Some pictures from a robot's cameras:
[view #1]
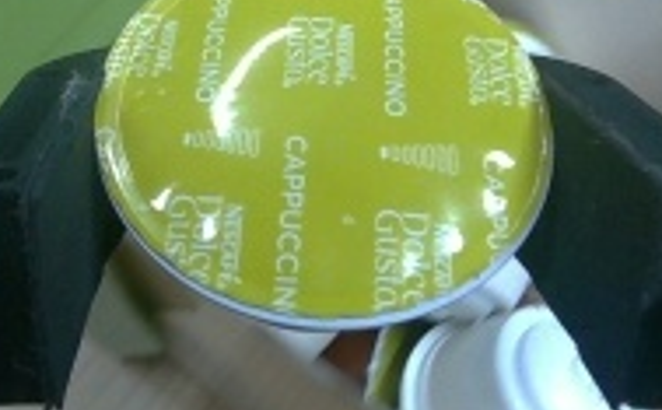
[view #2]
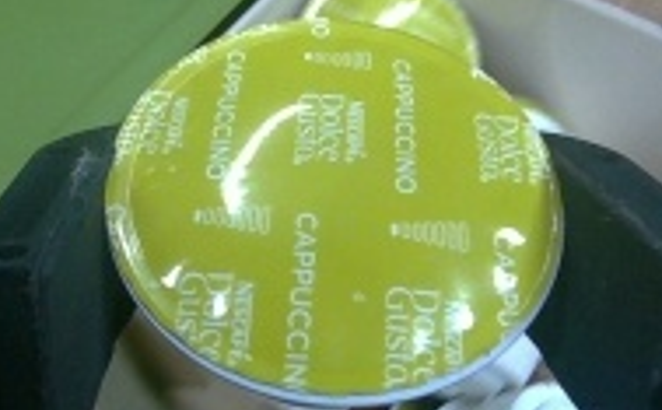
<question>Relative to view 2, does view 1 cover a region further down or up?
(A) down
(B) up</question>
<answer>A</answer>
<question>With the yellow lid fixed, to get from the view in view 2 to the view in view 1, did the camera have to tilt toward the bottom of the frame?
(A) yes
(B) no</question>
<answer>A</answer>
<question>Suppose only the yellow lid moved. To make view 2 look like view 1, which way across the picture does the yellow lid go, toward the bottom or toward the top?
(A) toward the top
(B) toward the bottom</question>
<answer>A</answer>
